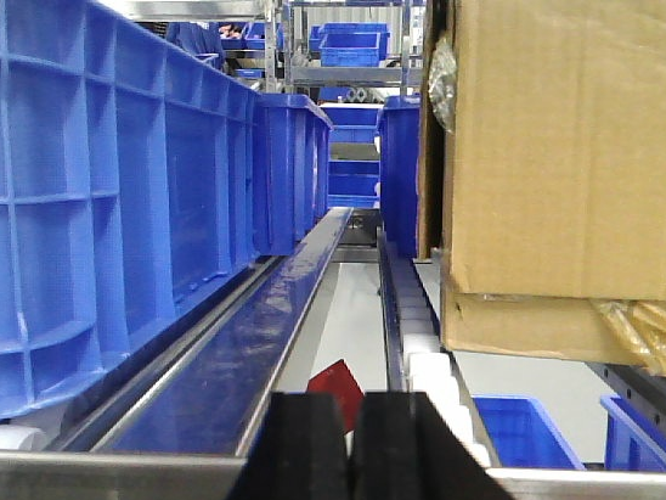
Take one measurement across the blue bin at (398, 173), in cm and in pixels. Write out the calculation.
Real size ≈ 16.2 cm
Edge pixels: (398, 97), (398, 252)
Size in the image = 252 - 97 = 155 px
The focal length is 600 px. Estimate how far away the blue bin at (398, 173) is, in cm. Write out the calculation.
Distance from the camera = focal length * real size / size in the image = 600 * 16.2 / 155 = 62.7 cm
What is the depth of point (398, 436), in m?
0.097
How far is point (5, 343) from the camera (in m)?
0.221
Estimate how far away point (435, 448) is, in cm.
9.2
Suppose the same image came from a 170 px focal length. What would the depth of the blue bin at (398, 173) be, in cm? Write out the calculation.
Distance from the camera = focal length * real size / size in the image = 170 * 16.2 / 155 = 17.8 cm
